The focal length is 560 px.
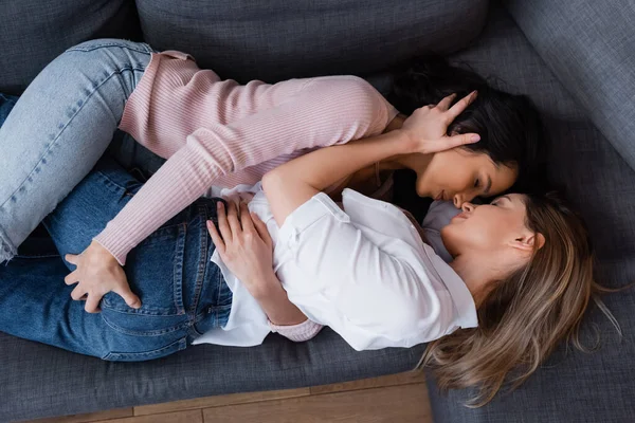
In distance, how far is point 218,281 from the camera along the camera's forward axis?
119cm

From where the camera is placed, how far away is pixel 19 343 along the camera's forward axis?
1.24 meters

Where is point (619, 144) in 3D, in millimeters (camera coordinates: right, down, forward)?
(702, -156, 1292)

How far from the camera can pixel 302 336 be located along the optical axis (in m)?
1.28

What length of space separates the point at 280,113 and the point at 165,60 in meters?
0.31

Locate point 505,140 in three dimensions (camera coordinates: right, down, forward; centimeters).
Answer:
(39, -15, 116)

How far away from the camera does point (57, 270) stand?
4.26ft

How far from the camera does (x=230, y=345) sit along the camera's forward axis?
1282mm

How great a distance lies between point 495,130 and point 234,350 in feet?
2.50

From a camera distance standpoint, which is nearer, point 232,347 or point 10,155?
point 10,155

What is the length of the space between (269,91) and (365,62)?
0.30 metres

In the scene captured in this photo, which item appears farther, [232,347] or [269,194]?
[232,347]

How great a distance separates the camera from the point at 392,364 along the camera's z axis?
4.29ft

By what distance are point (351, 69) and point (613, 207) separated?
28.0 inches

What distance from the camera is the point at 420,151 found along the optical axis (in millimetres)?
1172

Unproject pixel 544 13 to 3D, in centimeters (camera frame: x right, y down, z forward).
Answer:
(54, -48, 133)

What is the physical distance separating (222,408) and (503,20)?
1.33 meters

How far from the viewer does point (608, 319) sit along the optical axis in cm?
126

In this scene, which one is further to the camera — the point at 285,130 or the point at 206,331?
the point at 206,331

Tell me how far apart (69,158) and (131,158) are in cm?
23

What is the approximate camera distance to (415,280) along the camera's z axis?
102cm
